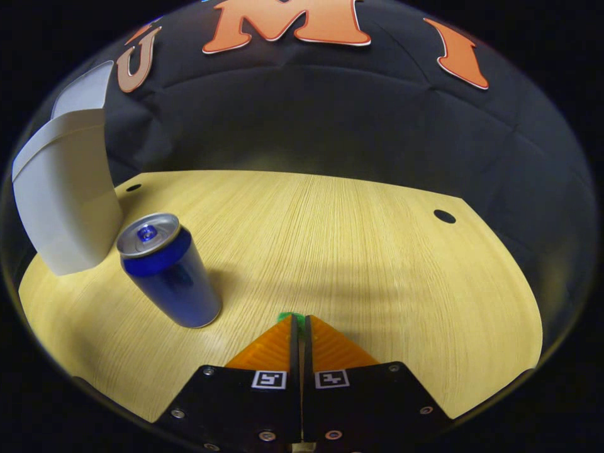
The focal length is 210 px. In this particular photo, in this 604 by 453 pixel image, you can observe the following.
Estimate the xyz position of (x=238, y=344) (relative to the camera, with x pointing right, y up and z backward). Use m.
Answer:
(-0.057, -0.122, -0.146)

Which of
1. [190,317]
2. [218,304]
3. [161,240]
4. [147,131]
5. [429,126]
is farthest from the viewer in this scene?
[147,131]

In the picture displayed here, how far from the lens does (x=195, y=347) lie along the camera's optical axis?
0.443 ft

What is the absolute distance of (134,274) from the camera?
93 mm

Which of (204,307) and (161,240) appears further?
(204,307)

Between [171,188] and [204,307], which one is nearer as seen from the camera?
[204,307]

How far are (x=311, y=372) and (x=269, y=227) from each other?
9.81 inches

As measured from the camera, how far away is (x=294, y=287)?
0.686 ft

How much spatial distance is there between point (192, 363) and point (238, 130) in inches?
19.66

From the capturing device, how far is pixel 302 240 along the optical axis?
277mm

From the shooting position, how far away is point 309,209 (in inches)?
13.62

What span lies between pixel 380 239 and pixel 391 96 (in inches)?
13.08

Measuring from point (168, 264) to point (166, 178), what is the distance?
51.5 centimetres

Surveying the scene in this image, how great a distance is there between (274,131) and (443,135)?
15.72 inches

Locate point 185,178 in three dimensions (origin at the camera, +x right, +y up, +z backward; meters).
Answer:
(-0.312, 0.149, -0.463)

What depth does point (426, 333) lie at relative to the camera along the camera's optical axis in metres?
0.153

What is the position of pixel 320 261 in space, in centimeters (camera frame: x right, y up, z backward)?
(2.3, -4.9, -24.5)

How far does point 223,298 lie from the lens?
0.621ft

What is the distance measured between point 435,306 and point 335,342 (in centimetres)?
16.5

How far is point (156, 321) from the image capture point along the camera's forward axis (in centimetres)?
14.8

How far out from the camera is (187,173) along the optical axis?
49.4cm

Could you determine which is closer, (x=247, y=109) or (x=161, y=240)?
(x=161, y=240)

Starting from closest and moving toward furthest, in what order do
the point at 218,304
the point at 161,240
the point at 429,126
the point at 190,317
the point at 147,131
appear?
the point at 161,240
the point at 190,317
the point at 218,304
the point at 429,126
the point at 147,131
